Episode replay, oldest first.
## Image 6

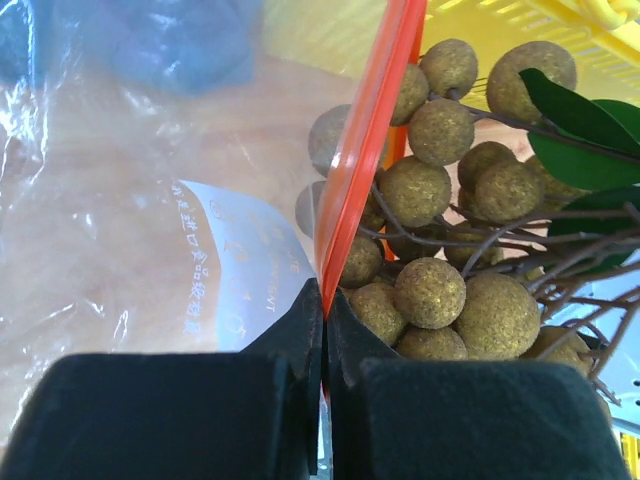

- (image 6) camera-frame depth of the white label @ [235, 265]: 344 millimeters
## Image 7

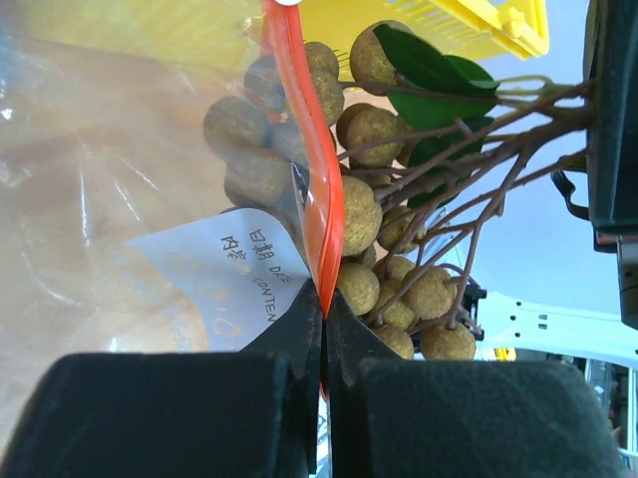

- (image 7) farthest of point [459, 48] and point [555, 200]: point [555, 200]
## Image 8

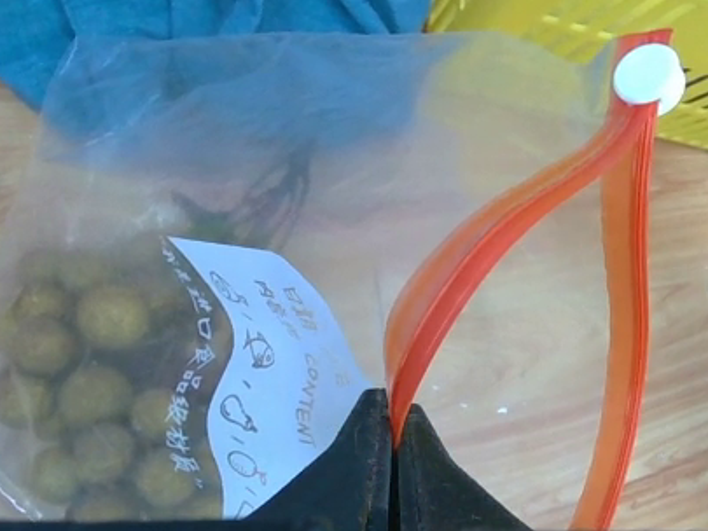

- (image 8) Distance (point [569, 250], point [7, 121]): 323 millimeters
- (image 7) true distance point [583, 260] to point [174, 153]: 646 millimeters
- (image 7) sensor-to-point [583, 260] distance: 641 millimeters
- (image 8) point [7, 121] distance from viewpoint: 343 millimeters
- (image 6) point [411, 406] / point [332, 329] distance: 67 millimeters
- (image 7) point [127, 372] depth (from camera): 33 millimeters
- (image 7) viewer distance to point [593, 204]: 100 millimeters
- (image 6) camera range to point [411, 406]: 32 millimeters
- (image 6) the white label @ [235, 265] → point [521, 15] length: 274 millimeters
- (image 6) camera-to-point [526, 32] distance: 246 millimeters
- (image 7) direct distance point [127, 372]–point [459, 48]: 413 millimeters
